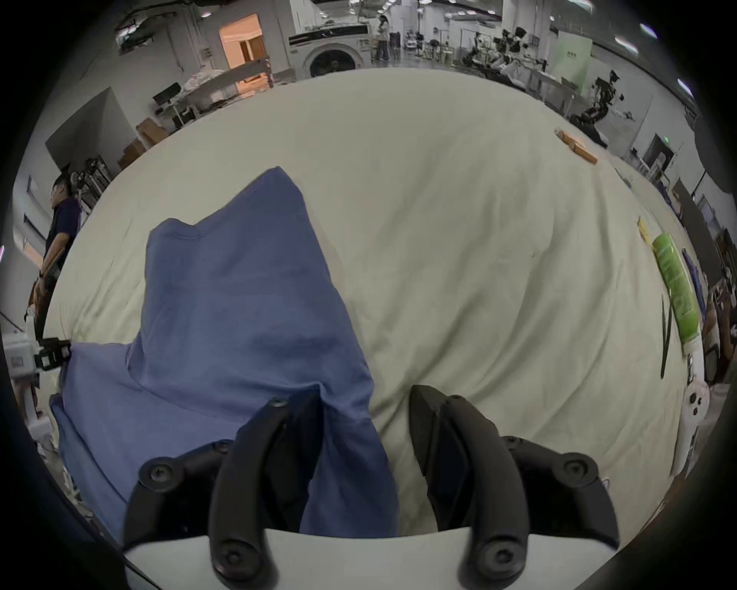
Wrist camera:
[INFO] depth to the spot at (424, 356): 107mm
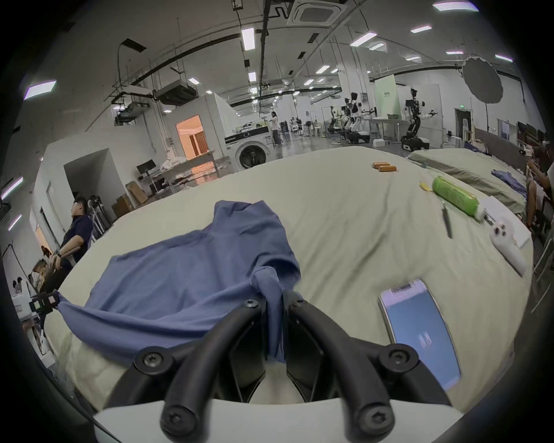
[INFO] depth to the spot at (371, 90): 4549mm
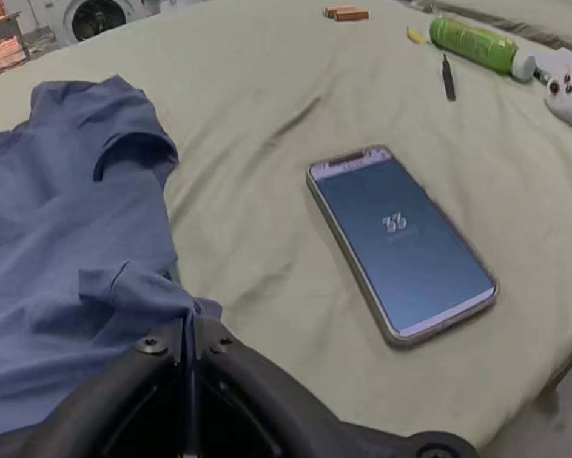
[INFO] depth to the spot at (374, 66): 413mm
